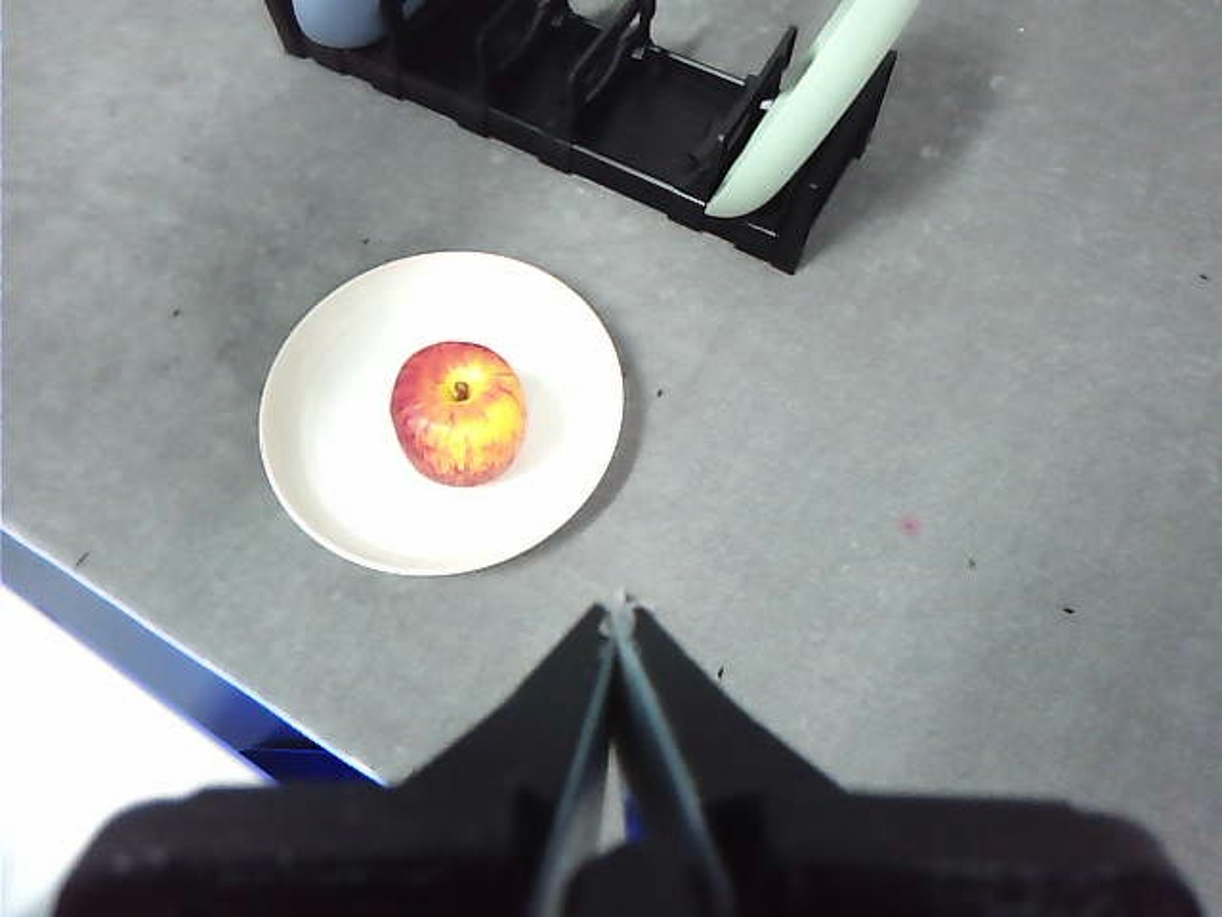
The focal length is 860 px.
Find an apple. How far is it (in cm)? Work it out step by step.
Location: (455, 396)
Endpoints: (458, 342), (458, 486)
Apparent span = 486 - 342 = 144 px
Actual span: about 7.4 cm
Depth = focal length * actual span / apparent span = 860 * 7.4 / 144 = 44.2 cm
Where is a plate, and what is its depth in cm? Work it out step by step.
Location: (340, 476)
Endpoints: (260, 413), (621, 413)
Apparent span = 621 - 260 = 361 px
Actual span: about 19.8 cm
Depth = focal length * actual span / apparent span = 860 * 19.8 / 361 = 47.2 cm
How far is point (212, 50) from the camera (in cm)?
61.3
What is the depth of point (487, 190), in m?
0.564
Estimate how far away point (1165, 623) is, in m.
0.448
